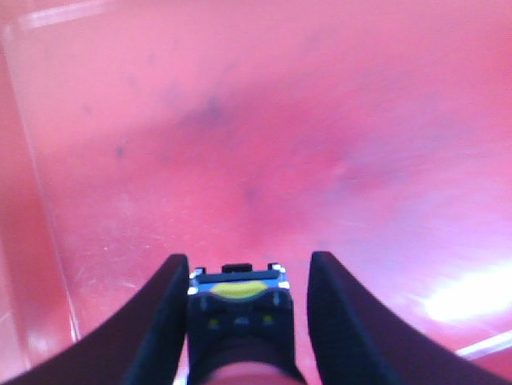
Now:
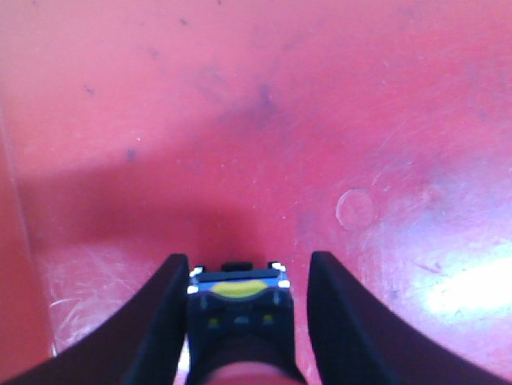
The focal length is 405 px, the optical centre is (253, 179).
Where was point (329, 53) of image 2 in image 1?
[258, 72]
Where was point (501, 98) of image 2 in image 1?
[385, 96]
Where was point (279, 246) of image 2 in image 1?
[231, 211]
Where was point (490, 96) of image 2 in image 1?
[376, 96]
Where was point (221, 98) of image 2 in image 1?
[182, 108]
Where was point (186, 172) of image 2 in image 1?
[160, 162]
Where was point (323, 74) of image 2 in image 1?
[254, 87]
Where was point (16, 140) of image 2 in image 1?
[35, 146]
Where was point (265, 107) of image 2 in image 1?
[214, 112]
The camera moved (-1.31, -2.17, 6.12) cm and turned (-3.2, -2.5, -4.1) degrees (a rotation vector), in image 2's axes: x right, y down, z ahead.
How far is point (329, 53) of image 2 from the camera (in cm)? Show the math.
Same point in image 1: (258, 72)
Lens distortion: small
Corrected for the turn = (258, 72) rotated by (3.2, 2.5, 4.1) degrees = (285, 48)
Parallax in x = 285 - 329 = -44 px
Pixels from centre = 285 - 253 = 32 px
Depth = (focal length * move right - pixels from centre * move ahead) / parallax = (405 * (-1.31) - 32 * 6.12) / (-44) = (-530.55 - 195.84) / (-44) = -726.39 / (-44) = 16.5 cm
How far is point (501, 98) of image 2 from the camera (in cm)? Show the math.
Same point in image 1: (385, 96)
Lens distortion: small
Corrected for the turn = (385, 96) rotated by (3.2, 2.5, 4.1) degrees = (413, 81)
Parallax in x = 413 - 501 = -88 px
Pixels from centre = 413 - 253 = 160 px
Depth = (focal length * move right - pixels from centre * move ahead) / parallax = (405 * (-1.31) - 160 * 6.12) / (-88) = (-530.55 - 979.2) / (-88) = -1509.75 / (-88) = 17.2 cm
